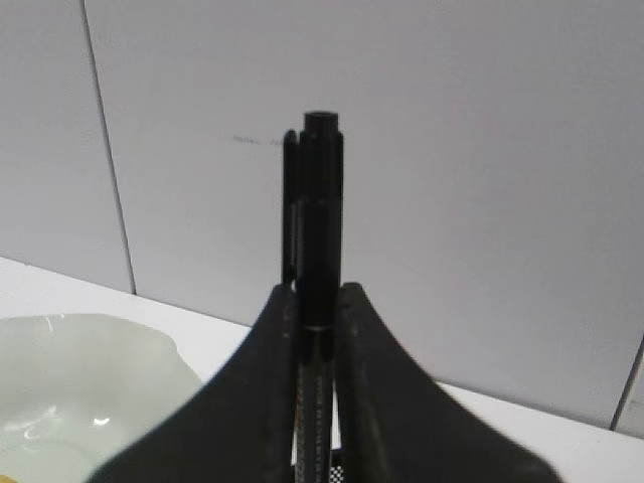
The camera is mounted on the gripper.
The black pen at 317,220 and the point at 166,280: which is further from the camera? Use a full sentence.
Between the black pen at 317,220 and the point at 166,280, the greater distance from the camera belongs to the point at 166,280.
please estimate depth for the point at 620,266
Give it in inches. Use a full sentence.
Looking through the camera, the point at 620,266 is about 11.6in away.
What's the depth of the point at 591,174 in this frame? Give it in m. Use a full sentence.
The point at 591,174 has a depth from the camera of 0.280m.
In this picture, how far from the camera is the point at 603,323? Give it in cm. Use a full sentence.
From the viewpoint of this photo, the point at 603,323 is 31.3cm away.
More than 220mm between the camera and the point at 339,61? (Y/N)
Y.
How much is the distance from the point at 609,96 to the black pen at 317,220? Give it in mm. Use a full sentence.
The point at 609,96 and the black pen at 317,220 sit about 227mm from each other.
